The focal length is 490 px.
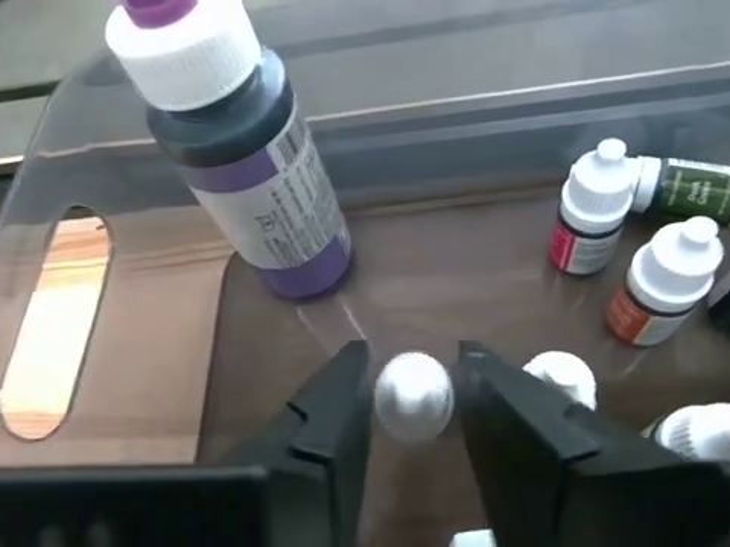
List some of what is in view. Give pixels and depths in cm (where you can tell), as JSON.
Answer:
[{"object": "tiny white-capped bottle", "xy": [412, 394]}, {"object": "purple bottle", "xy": [244, 152], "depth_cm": 11.7}]

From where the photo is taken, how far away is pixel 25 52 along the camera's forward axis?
1873 millimetres

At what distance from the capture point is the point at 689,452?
9.1cm

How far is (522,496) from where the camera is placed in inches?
2.74

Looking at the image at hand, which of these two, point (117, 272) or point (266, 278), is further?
point (117, 272)

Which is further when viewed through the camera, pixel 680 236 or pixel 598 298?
pixel 598 298

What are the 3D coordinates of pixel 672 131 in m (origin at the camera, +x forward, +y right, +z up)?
(0.164, 0.105, 0.048)

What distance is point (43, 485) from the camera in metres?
0.04

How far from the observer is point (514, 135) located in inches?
6.81

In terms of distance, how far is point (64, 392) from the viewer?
175 mm

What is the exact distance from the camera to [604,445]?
6.0cm

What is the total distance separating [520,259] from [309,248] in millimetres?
71

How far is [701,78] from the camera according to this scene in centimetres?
16.4

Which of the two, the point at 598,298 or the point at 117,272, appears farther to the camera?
the point at 117,272

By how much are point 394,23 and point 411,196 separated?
4.29 inches

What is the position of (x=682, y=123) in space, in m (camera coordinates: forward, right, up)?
(0.163, 0.107, 0.051)

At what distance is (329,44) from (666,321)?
19.7cm

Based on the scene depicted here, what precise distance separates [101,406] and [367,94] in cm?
16.4
